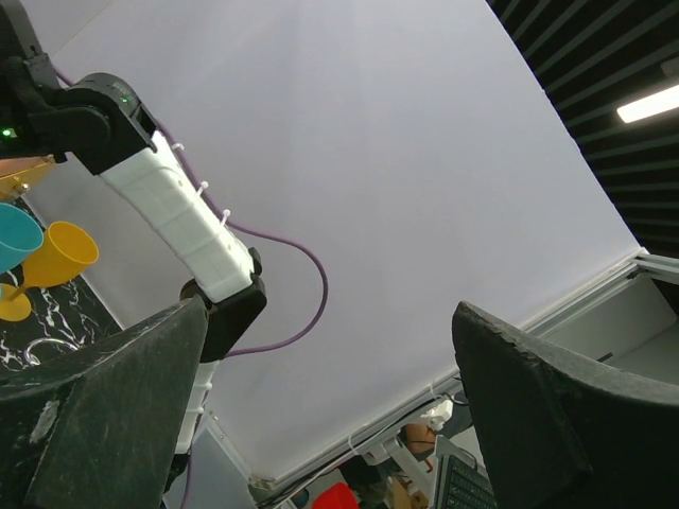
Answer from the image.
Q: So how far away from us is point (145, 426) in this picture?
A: roughly 0.103 m
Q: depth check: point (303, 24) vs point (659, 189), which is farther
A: point (659, 189)
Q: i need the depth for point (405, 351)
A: roughly 0.846 m
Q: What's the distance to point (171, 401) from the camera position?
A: roughly 0.119 m
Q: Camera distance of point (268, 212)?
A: roughly 0.836 m
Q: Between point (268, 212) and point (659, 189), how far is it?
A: roughly 2.724 m
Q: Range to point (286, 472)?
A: roughly 0.906 m
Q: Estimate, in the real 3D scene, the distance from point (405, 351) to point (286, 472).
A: roughly 0.380 m
